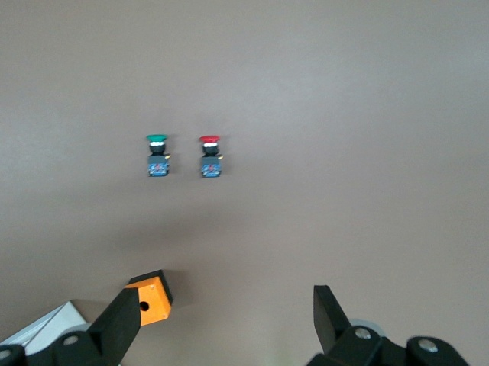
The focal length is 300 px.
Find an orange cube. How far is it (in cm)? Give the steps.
Pixel: (150, 296)
Endpoints: (142, 275), (160, 320)
Apparent span = sqrt((160 - 142)^2 + (320 - 275)^2) = 48 px
Physical span: about 10.0 cm
Depth = focal length * physical span / apparent span = 300 * 10.0 / 48 = 62.5 cm
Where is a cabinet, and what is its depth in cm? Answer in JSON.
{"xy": [38, 326], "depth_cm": 58.7}
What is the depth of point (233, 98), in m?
0.572
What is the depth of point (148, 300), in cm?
57.8
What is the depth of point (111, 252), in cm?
61.9
